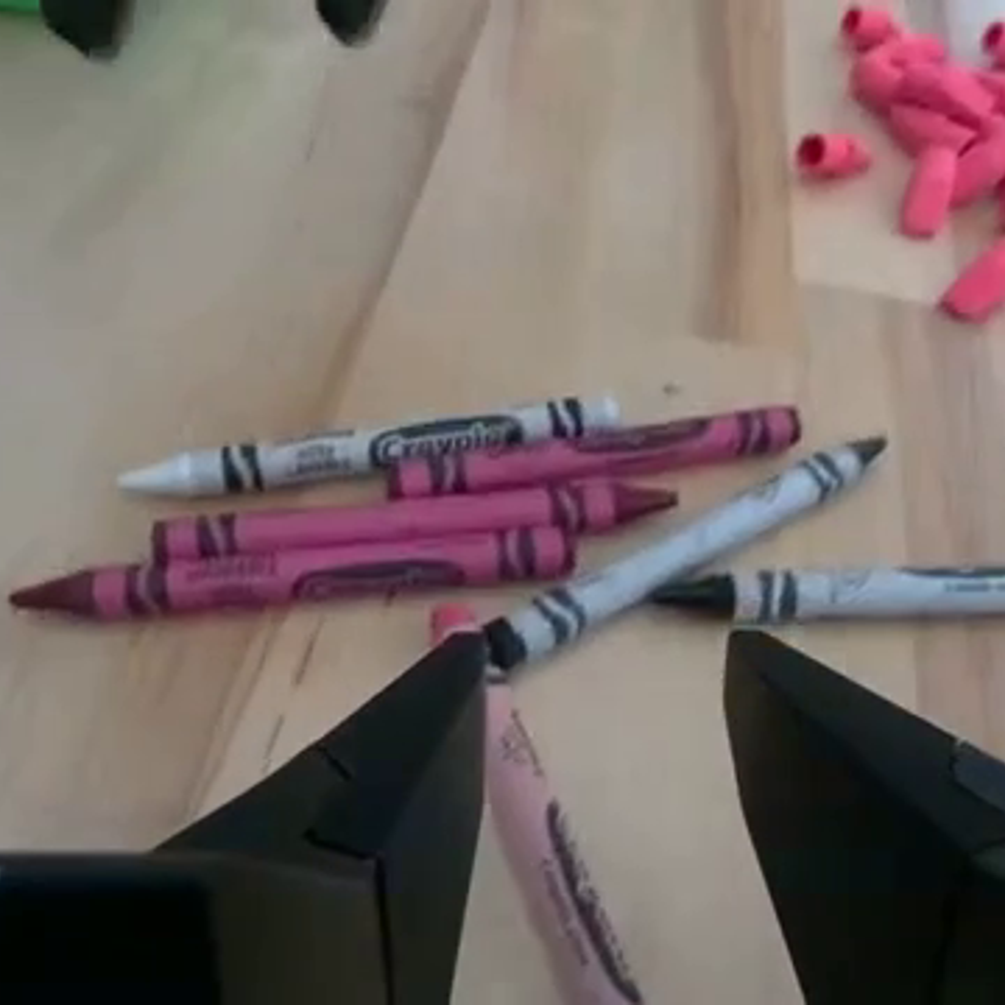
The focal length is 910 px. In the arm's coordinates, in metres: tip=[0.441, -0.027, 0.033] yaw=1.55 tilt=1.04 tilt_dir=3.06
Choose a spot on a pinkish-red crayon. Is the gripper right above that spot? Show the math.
Pinkish-red crayon: pixel (743, 434)
Where the gripper would land: (574, 782)
Gap right in the picture ≈ 0.034 m
Gap up in the picture ≈ 0.067 m
Picture right, in the arm's axes = (cos(yaw), sin(yaw)) = (cos(1.55), sin(1.55)) = (0.021, 1.000)
Picture up, in the arm's axes = (-sin(yaw), cos(yaw)) = (-1.000, 0.021)
Move = gap right * picture right + gap up * picture up = 0.034 * (0.021, 1.000) + 0.067 * (-1.000, 0.021) = (-0.066, 0.035) m
Target = tip + move = (0.441, -0.027) + (-0.066, 0.035) = (0.375, 0.008) m
Distance to move = sqrt((-0.066)^2 + 0.035^2) = 0.075 m
Lined up (within 0.02 m)? 0.075 >= 0.02, so no
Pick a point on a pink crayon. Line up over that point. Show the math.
Pink crayon: pixel (587, 506)
Where the gripper would land: (574, 782)
Gap right in the picture ≈ 0.002 m
Gap up in the picture ≈ 0.047 m
Picture right, in the arm's axes = (cos(yaw), sin(yaw)) = (cos(1.55), sin(1.55)) = (0.021, 1.000)
Picture up, in the arm's axes = (-sin(yaw), cos(yaw)) = (-1.000, 0.021)
Move = gap right * picture right + gap up * picture up = 0.002 * (0.021, 1.000) + 0.047 * (-1.000, 0.021) = (-0.047, 0.003) m
Target = tip + move = (0.441, -0.027) + (-0.047, 0.003) = (0.394, -0.024) m
Distance to move = sqrt((-0.047)^2 + 0.003^2) = 0.047 m
Lined up already (within 0.02 m)? 0.047 >= 0.02, so no
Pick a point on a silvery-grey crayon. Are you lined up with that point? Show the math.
Silvery-grey crayon: pixel (230, 470)
Where the gripper would land: (574, 782)
Gap right in the picture ≈ -0.061 m
Gap up in the picture ≈ 0.051 m
Picture right, in the arm's axes = (cos(yaw), sin(yaw)) = (cos(1.55), sin(1.55)) = (0.021, 1.000)
Picture up, in the arm's axes = (-sin(yaw), cos(yaw)) = (-1.000, 0.021)
Move = gap right * picture right + gap up * picture up = -0.061 * (0.021, 1.000) + 0.051 * (-1.000, 0.021) = (-0.052, -0.060) m
Target = tip + move = (0.441, -0.027) + (-0.052, -0.060) = (0.389, -0.087) m
Distance to move = sqrt((-0.052)^2 + (-0.060)^2) = 0.079 m
Lined up (within 0.02 m)? 0.079 >= 0.02, so no
